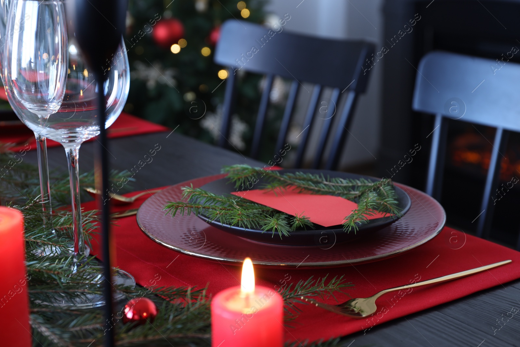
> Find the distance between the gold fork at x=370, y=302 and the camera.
73.8 cm
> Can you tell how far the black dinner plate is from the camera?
79.4 cm
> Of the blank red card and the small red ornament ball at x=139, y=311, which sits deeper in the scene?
the blank red card
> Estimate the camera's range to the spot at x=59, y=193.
99.1 cm
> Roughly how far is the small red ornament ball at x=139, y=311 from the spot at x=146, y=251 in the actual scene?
19.7 cm
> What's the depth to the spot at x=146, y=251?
86.4 cm
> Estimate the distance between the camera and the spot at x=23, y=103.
79.0 cm
